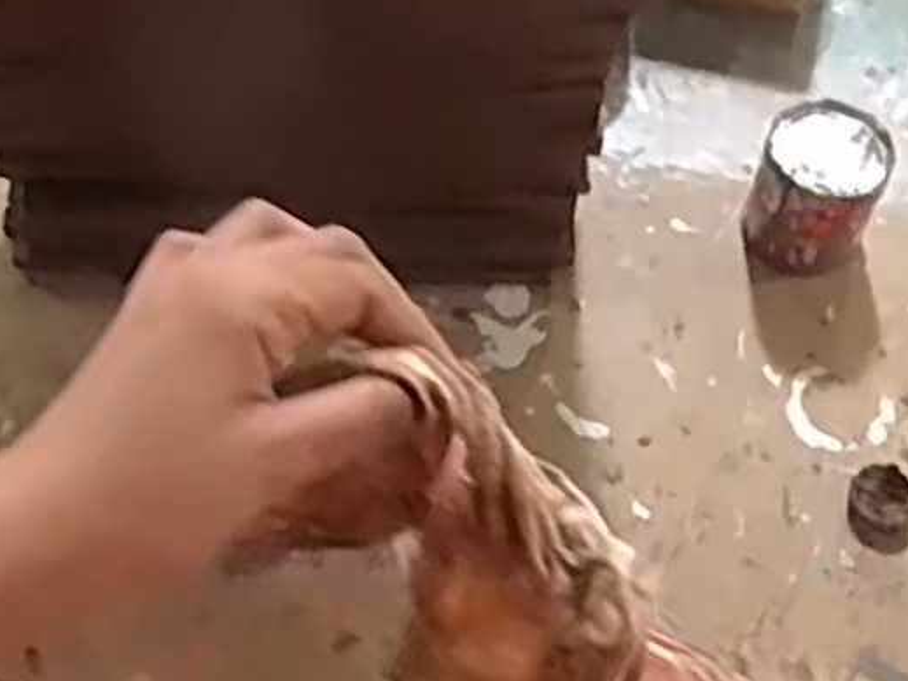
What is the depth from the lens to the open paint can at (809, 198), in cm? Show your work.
Edges: (850, 105), (778, 274)
True span across the line of sight ≈ 9.9 cm
Span in the image = √((850 - 778)² + (274 - 105)²) = 184 px
Focal length ≈ 1250 px
Distance = focal length · true span / span in the image = 1250 · 9.9 / 184 = 67.3 cm
